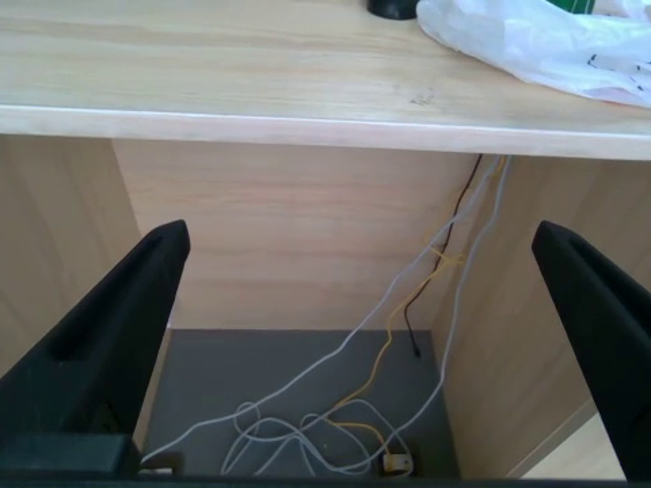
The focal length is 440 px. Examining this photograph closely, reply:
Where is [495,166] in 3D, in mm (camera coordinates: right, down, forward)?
(319, -146, 846)

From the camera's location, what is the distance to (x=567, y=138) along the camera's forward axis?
0.29m

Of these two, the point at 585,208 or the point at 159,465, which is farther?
the point at 159,465

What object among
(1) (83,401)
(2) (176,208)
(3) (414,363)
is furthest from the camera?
(3) (414,363)

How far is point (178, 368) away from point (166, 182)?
51.0cm

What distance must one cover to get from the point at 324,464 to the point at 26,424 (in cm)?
106.0

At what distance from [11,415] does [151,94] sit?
9.80 inches

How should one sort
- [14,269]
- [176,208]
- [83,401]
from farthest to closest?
[176,208] > [14,269] > [83,401]

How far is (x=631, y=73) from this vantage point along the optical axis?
292 millimetres

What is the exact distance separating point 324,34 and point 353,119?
0.13 metres

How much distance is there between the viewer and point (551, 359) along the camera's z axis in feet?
2.23

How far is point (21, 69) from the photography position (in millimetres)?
291

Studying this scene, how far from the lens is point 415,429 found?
107.5 centimetres

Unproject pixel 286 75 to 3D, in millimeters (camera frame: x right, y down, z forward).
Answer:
(-27, -115, 310)

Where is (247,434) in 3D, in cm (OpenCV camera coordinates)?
(-18.6, 45.0, 104.4)

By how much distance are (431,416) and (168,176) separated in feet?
2.71

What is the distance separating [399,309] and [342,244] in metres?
0.28

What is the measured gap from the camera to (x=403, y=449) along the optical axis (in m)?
1.04

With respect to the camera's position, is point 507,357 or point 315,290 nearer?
point 507,357

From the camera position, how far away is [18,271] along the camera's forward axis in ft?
1.85

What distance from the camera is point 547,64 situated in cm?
30.8

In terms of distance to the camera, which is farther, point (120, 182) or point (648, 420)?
point (120, 182)

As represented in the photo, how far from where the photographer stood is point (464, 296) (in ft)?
3.28
